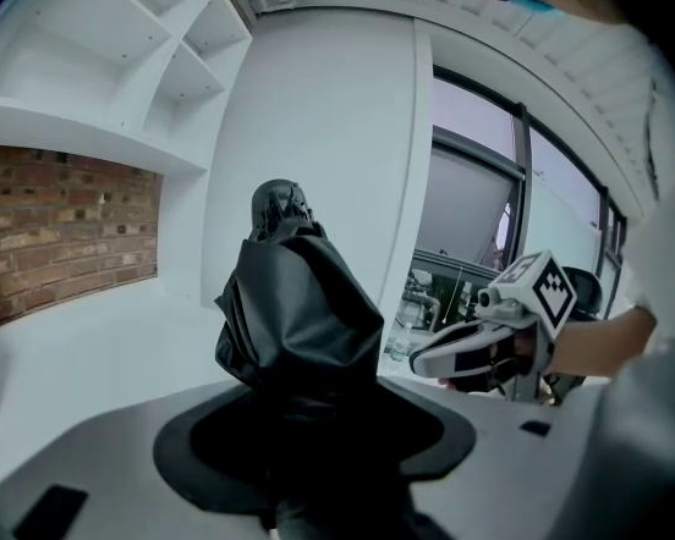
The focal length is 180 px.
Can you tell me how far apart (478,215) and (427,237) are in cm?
48.7

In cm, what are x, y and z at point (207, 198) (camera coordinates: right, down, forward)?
(-69.5, -40.8, 83.3)

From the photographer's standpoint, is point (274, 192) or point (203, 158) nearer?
point (274, 192)

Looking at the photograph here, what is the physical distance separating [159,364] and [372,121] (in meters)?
1.221

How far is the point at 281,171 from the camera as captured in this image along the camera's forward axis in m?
0.821

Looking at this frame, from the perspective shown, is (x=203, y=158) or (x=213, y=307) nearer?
(x=203, y=158)

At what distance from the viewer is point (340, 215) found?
858 mm

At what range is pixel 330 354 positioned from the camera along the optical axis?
67 mm

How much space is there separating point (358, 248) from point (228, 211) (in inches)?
27.45

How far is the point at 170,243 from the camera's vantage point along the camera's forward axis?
544 millimetres

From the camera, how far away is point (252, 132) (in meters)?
0.782

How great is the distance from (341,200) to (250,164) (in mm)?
504

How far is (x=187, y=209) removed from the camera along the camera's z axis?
525 millimetres

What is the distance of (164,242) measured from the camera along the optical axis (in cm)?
54.4

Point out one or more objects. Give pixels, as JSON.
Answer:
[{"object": "brick wall", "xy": [49, 230]}]

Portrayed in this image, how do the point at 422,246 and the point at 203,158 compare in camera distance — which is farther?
the point at 422,246

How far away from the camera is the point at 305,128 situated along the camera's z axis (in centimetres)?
78.8

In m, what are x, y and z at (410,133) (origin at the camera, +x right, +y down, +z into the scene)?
(0.371, -0.678, 0.796)
